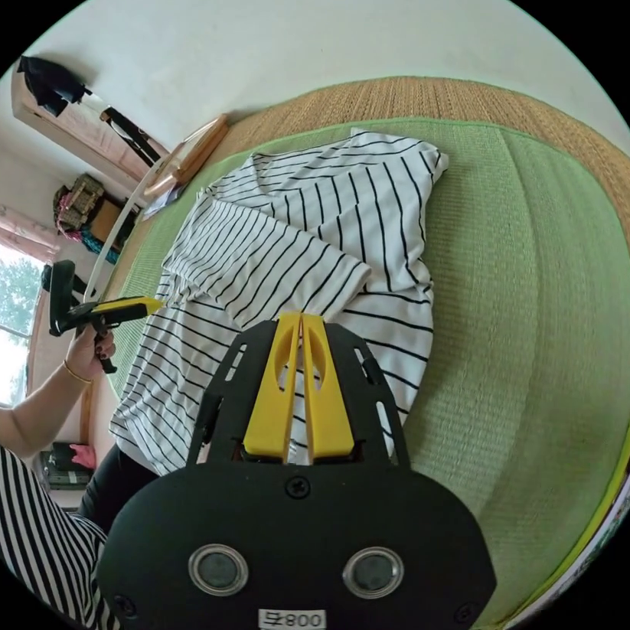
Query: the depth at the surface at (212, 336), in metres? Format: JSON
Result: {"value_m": 0.331}
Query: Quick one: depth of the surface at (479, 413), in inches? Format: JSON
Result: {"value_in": 6.3}
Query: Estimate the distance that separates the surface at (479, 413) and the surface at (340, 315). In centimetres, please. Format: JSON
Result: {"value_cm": 18.3}
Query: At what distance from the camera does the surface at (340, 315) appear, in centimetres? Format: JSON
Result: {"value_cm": 24.3}
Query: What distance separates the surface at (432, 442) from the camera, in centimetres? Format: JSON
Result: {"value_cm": 17.1}
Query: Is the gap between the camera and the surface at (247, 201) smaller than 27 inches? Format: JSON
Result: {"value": true}
